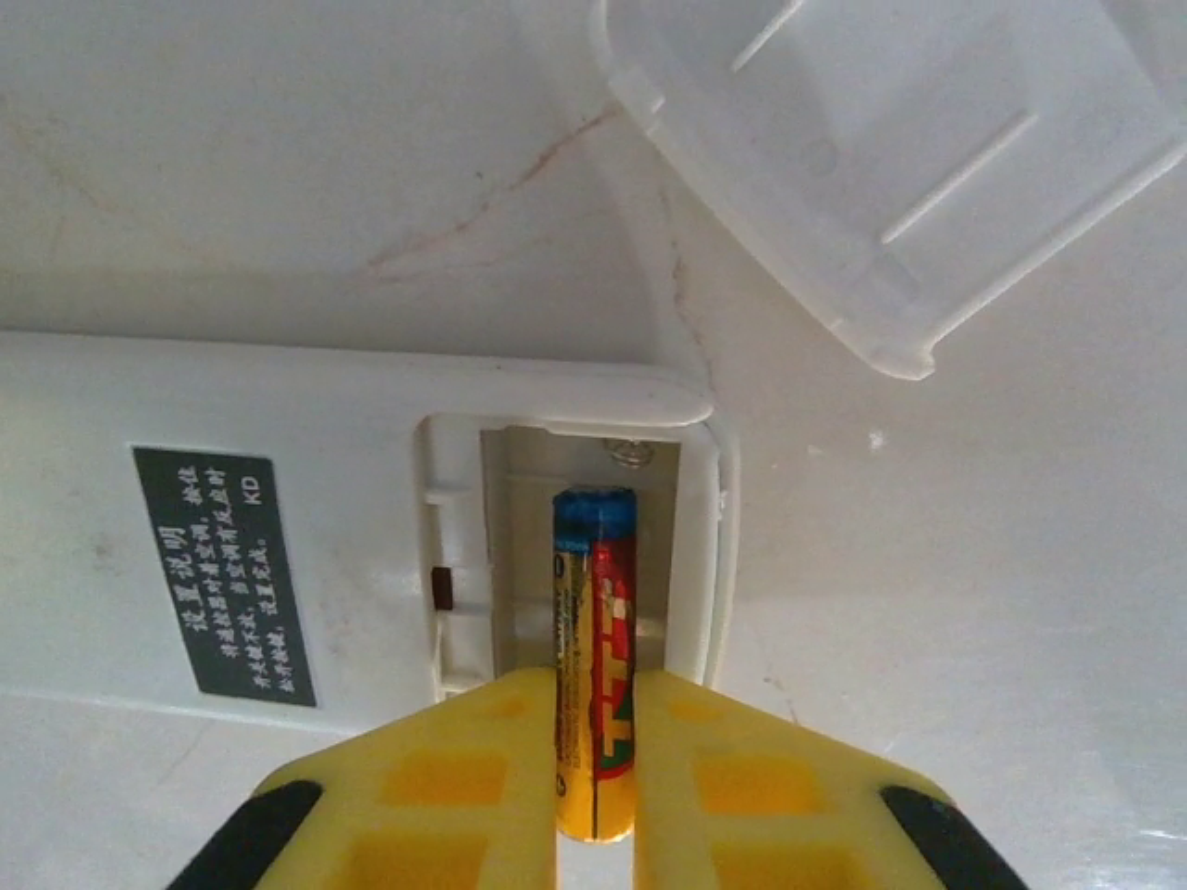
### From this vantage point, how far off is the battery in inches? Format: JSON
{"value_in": 3.4}

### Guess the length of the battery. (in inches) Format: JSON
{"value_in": 1.7}

